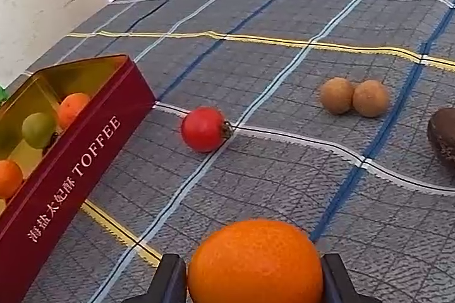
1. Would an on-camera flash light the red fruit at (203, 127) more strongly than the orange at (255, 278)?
no
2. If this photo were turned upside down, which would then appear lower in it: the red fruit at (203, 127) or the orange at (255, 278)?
the red fruit
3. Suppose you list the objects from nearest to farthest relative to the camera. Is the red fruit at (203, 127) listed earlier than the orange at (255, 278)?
no
